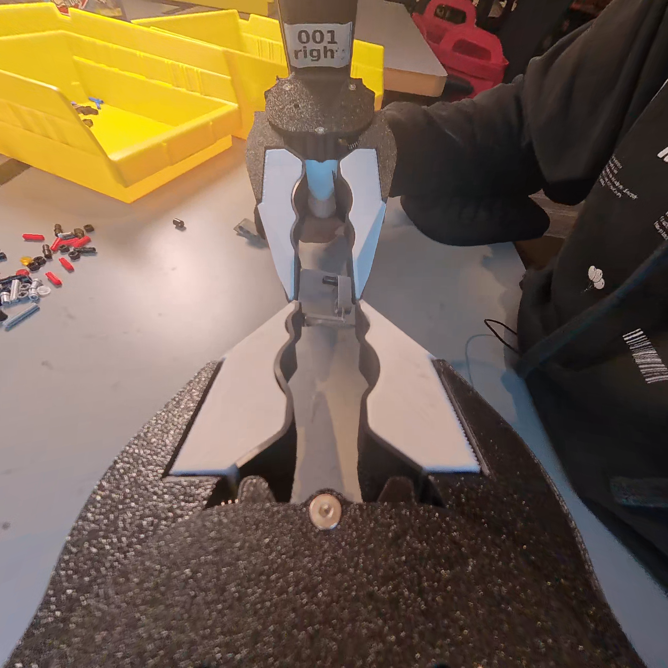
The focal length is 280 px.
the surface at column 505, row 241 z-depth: 33.8 cm
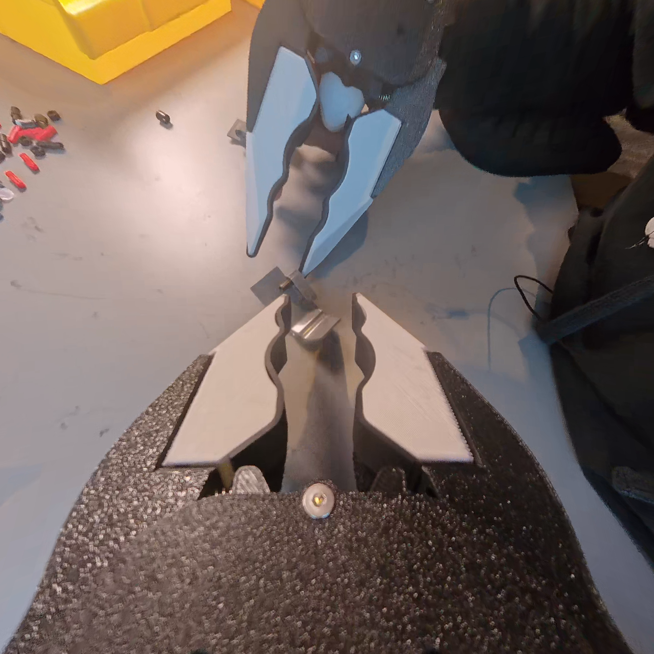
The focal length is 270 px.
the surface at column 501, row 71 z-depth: 24.1 cm
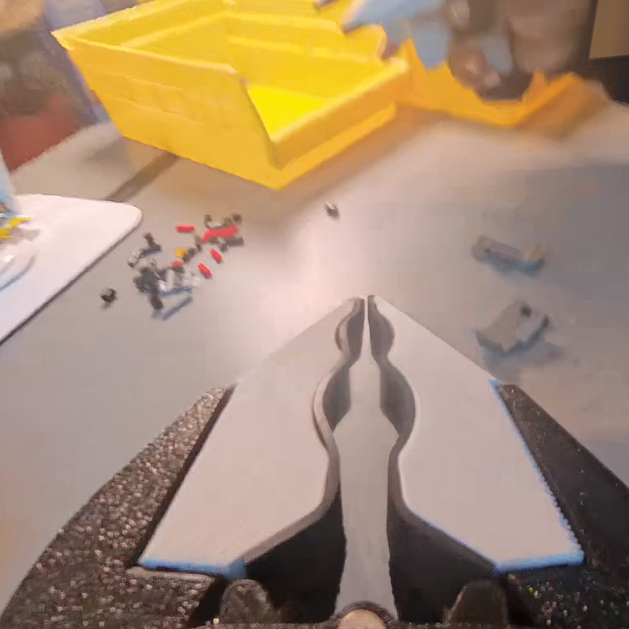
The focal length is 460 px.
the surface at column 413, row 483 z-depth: 7.2 cm
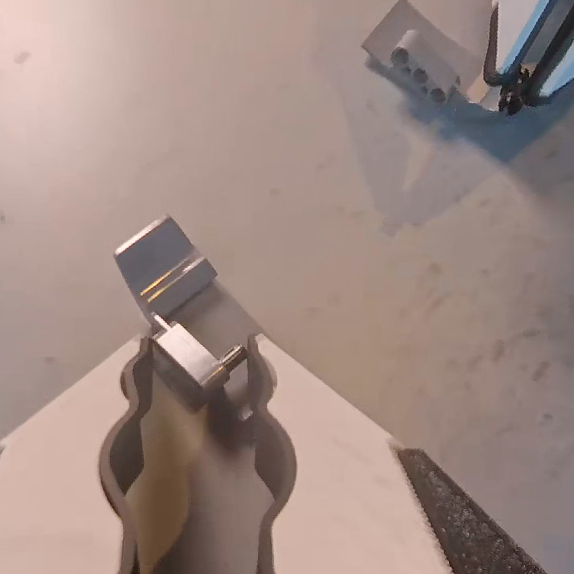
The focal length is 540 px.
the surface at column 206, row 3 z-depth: 20.1 cm
